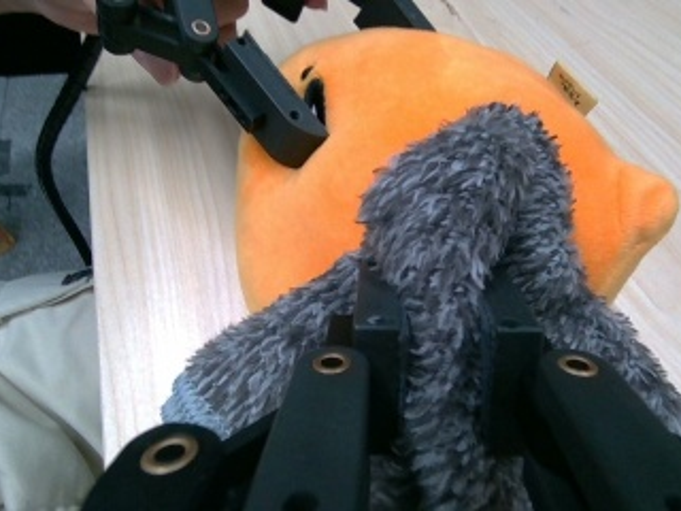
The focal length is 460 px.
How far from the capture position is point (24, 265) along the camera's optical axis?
1.098m

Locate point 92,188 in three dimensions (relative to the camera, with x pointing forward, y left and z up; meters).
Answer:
(0.255, 0.130, 0.035)

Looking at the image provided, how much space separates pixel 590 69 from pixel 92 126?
315 millimetres

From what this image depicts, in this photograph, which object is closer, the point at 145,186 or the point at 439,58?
the point at 439,58

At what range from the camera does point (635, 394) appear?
58 millimetres

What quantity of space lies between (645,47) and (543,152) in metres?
0.296

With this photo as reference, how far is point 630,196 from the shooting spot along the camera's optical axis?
12.5 centimetres

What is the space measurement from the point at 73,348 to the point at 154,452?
0.294m

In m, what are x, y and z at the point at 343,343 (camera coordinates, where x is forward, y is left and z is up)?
(0.080, -0.001, -0.015)

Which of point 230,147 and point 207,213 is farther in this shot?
point 230,147

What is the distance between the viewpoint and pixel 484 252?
83 mm

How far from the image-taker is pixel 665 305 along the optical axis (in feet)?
0.624

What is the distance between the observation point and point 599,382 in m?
0.061

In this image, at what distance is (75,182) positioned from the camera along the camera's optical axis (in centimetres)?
125.7

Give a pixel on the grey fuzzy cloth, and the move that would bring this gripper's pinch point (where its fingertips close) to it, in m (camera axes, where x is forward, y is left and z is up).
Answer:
(462, 192), offset (-0.026, -0.004, 0.018)

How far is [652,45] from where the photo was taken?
0.305 meters

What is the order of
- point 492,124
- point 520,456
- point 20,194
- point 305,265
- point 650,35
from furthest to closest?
point 20,194 → point 650,35 → point 305,265 → point 492,124 → point 520,456

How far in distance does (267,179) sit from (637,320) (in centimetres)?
16.3

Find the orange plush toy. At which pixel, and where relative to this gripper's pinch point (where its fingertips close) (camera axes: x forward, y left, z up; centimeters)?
(399, 109), offset (2.4, 0.1, 5.0)
